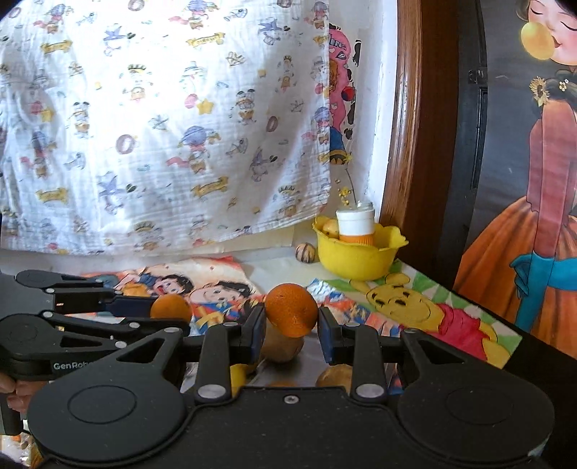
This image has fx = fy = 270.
1. From this vantage point, how far off is the orange at pixel (171, 307), in centimetres? Answer in a sentence.
I'd estimate 19.1 centimetres.
2. How big is the depth gap between the spot at pixel (446, 168) and the spot at pixel (419, 57), in centimetres? Tell me briefly.
Just about 18.5 centimetres.
3. Check whether the distance from the camera to the printed cloth at pixel (162, 126) exceeds 24 centimetres. Write 1 for yes and 0 for no.
1
